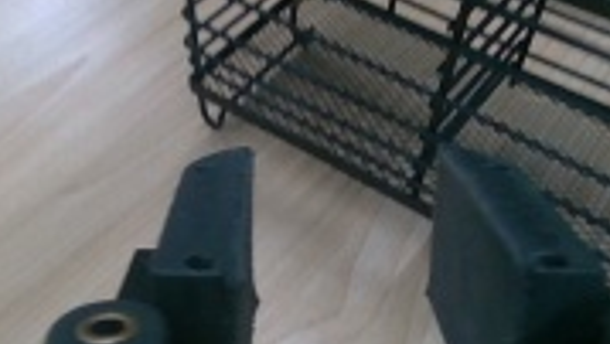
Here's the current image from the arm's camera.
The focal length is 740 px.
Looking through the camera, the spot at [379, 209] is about 11 inches away.
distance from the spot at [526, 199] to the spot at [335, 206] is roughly 7 inches
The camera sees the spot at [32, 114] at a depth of 12 inches.
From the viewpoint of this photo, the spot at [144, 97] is 12 inches away.
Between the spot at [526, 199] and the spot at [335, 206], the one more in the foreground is the spot at [526, 199].
